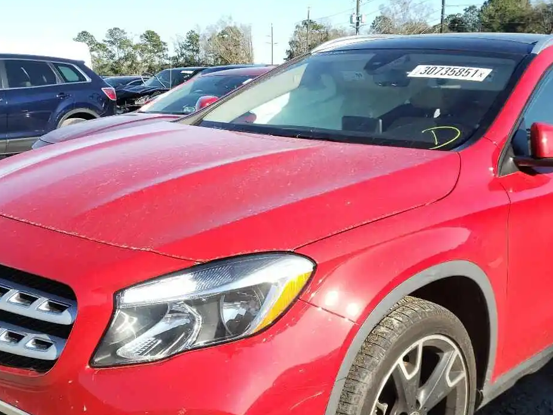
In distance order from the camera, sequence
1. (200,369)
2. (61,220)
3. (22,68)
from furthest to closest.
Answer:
1. (22,68)
2. (61,220)
3. (200,369)

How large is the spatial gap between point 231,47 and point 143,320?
6027cm

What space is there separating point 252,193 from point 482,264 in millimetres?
866

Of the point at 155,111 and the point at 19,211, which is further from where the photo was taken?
the point at 155,111

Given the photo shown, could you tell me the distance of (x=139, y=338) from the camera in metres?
1.85

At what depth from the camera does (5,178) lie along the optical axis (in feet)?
8.78

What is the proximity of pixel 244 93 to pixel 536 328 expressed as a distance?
1941 millimetres

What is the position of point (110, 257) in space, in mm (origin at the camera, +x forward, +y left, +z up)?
(1930, 448, -137)

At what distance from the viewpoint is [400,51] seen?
346cm

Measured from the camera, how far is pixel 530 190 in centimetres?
268

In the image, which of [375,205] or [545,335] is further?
[545,335]

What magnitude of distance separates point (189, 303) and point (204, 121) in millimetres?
1830

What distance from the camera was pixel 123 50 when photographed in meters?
73.6

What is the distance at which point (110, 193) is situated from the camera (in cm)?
232

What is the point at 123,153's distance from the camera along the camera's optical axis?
2.84 m

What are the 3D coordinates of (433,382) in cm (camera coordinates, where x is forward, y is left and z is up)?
(236, -54, -60)

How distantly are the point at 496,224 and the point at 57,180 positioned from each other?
1.56m

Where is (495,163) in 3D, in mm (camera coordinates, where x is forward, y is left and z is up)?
(2610, -820, 163)

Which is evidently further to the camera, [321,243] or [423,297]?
[423,297]

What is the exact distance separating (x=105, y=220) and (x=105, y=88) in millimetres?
9433

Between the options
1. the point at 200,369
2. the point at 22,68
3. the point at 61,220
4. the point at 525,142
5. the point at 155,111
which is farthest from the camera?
the point at 22,68

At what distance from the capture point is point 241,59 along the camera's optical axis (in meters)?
60.8

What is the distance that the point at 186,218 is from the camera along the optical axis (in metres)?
2.08
